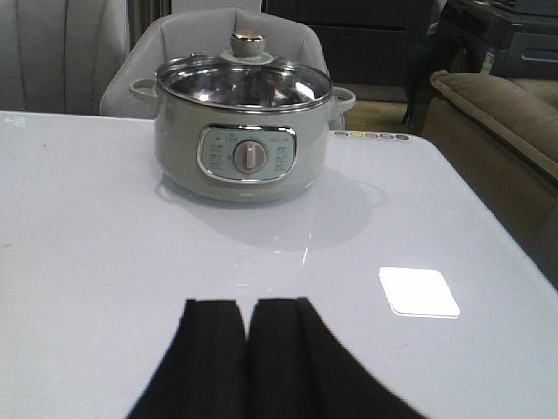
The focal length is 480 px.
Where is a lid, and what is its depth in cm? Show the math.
Location: (243, 78)
Edge pixels: (169, 61), (330, 82)
Apparent size = sqrt((330 - 169)**2 + (82 - 61)**2) = 162 px
Actual size ~ 22.4 cm
Depth = focal length * actual size / apparent size = 480 * 22.4 / 162 = 66.4 cm
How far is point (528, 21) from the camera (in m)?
1.688
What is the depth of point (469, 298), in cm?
51.4
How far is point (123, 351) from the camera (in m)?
0.417
